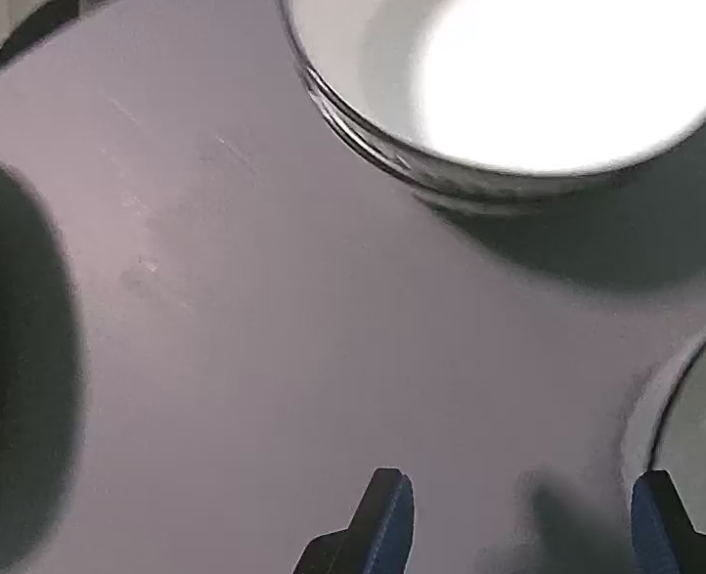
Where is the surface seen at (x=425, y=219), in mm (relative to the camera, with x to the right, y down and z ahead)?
(20, -19, 165)

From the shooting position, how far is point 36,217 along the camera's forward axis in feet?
0.59

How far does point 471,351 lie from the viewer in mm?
159

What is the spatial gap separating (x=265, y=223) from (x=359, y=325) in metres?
0.04

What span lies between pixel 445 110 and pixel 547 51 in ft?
0.11

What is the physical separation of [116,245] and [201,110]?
4.7 centimetres

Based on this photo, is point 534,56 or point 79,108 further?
point 79,108

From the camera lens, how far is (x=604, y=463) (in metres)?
0.15

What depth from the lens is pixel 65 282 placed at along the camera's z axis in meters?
0.17

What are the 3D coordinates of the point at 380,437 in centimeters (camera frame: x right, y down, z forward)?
(0.7, 4.1, 16.0)

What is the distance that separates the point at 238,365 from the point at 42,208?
0.09 m

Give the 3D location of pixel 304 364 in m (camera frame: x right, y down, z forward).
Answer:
(-0.014, 0.021, 0.164)

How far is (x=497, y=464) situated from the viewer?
156 mm

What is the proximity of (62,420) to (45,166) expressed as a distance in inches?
3.17

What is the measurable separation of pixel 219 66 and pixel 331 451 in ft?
0.39

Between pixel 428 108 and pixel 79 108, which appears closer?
pixel 428 108

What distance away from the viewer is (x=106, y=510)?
0.547ft

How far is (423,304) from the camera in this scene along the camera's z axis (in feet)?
0.53

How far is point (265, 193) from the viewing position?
17.0 cm

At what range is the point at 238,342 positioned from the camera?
16.6cm
